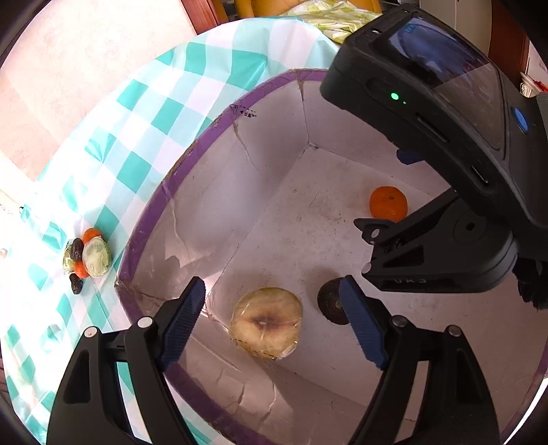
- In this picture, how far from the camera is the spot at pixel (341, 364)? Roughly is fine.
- Around 6 inches.
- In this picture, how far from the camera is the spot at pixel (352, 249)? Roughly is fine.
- Around 8 inches.
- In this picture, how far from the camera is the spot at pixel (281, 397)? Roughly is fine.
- Around 4 inches.
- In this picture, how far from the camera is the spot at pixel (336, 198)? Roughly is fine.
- Around 9 inches.
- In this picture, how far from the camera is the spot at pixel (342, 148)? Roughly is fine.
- Around 9 inches.
